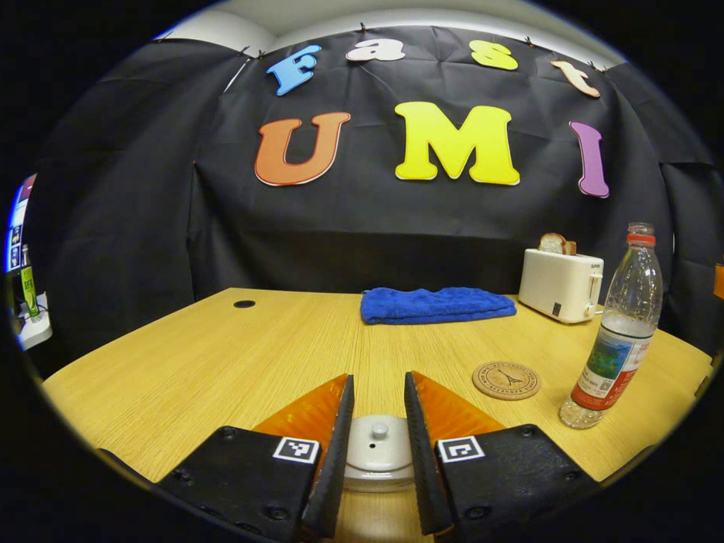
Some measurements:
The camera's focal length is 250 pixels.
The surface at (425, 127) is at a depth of 0.549 m.
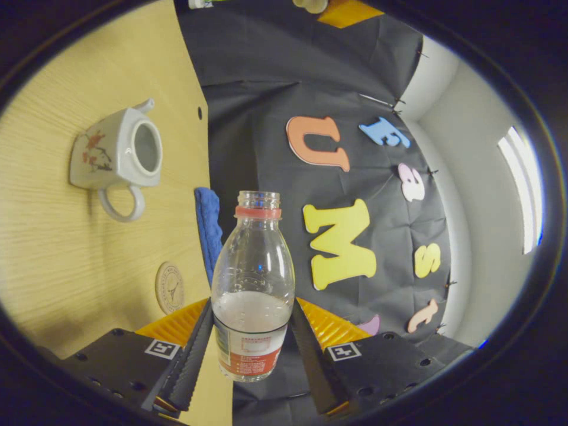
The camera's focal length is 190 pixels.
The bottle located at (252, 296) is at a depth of 0.105 m.
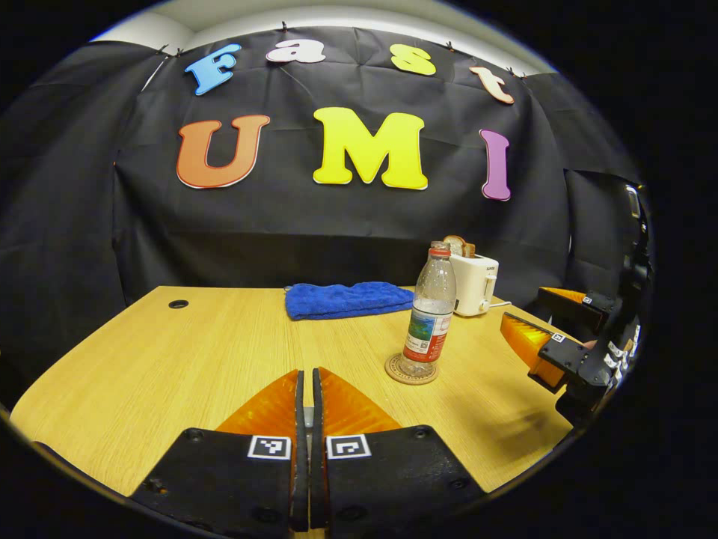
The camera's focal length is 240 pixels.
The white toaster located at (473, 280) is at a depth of 0.530 m.
